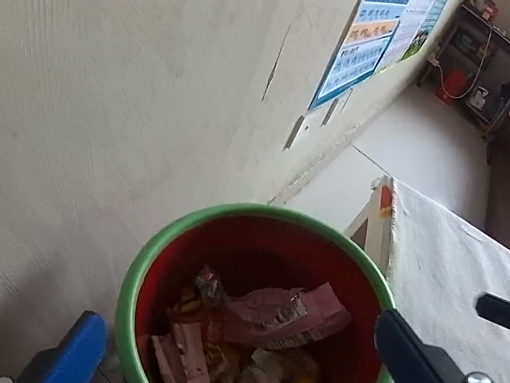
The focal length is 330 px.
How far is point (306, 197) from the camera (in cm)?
104.1
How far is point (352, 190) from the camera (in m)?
1.13
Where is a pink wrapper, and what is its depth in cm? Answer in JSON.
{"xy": [272, 318], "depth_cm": 33.7}
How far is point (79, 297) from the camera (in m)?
0.39
